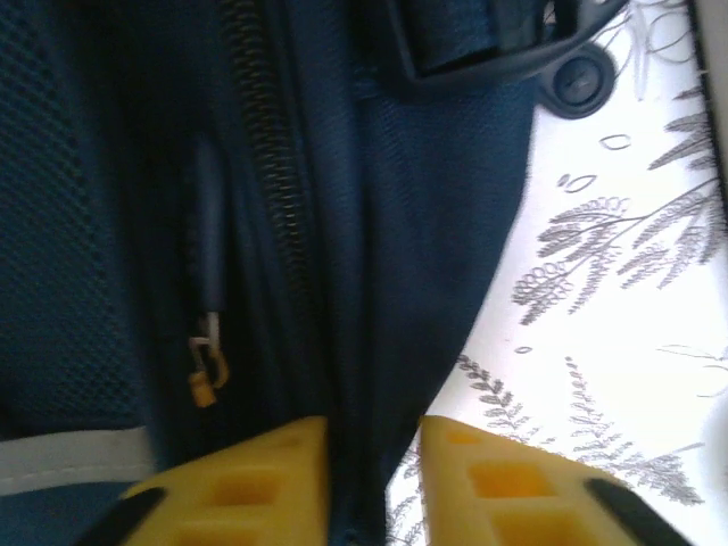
Which one is farther, camera-wise: point (552, 247) or point (498, 140)? Answer in a sentence.

Of point (552, 247) and point (498, 140), the one sitting further away is point (552, 247).

Range to point (432, 61)? Measure in cm. Answer in a sentence.

Relative to the camera, point (432, 61) sits at a depth of 6.3 centimetres.

Let me know the depth of point (286, 497). Measure in cm. Answer in a sentence.

In camera coordinates, point (286, 497) has a depth of 6.3 centimetres.

Which is at less depth: point (575, 281) or point (178, 232)? Answer in a sentence.

Weighing point (575, 281) against point (178, 232) for camera distance, the nearer is point (178, 232).

Depth of point (341, 494) from the viewer? Measure in cm. Answer in a sentence.

The distance between the lens and point (341, 494) is 8.6 centimetres.

